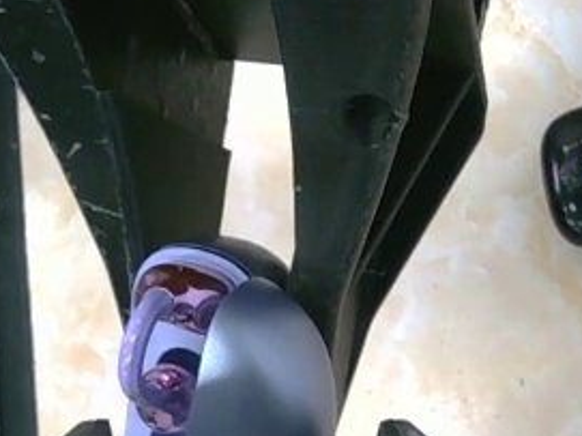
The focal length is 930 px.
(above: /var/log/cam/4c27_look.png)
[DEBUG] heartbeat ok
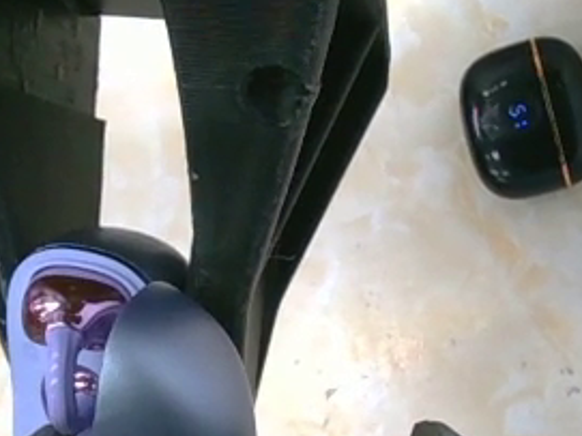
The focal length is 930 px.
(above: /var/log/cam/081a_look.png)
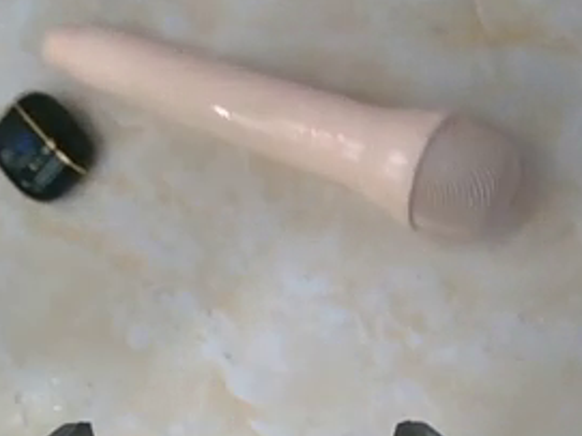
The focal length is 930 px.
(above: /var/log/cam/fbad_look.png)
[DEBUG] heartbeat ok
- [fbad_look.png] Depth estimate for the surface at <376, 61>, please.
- 42.5 centimeters
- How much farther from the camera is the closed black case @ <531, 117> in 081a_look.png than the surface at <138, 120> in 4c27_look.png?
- 15.4 centimeters
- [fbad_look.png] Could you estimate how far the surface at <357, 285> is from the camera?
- 40.4 centimeters
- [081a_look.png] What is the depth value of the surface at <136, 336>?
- 12.2 centimeters
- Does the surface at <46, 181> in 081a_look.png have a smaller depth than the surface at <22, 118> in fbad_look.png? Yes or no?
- yes
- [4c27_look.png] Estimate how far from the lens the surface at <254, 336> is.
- 14.3 centimeters
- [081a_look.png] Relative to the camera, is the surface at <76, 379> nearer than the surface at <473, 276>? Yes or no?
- yes
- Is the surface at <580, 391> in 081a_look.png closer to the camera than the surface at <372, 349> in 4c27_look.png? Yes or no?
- yes
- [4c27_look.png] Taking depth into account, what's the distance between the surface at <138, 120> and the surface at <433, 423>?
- 23.5 centimeters
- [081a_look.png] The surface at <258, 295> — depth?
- 15.6 centimeters
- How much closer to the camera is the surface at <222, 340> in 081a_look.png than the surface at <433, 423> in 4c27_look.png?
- 23.3 centimeters
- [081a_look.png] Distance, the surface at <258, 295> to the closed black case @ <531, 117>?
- 19.1 centimeters
